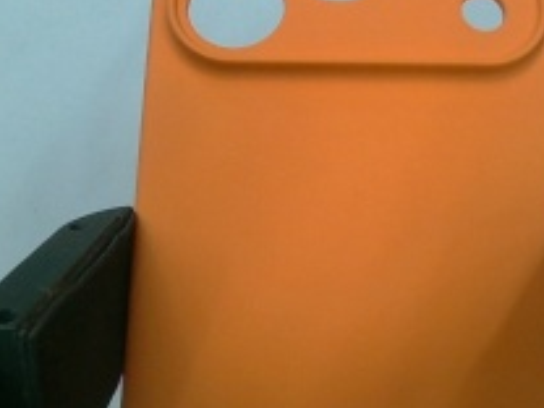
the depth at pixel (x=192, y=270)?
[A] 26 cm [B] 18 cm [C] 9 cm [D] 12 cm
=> [C]
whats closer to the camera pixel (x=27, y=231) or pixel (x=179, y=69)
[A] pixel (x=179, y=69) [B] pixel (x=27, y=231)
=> [A]
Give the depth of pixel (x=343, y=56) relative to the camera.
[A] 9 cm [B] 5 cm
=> [A]
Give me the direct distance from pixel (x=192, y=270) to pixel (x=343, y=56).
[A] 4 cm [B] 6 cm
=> [A]
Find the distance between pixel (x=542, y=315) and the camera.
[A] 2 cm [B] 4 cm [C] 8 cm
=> [C]
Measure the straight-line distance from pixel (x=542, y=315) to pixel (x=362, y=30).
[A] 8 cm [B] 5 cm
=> [B]
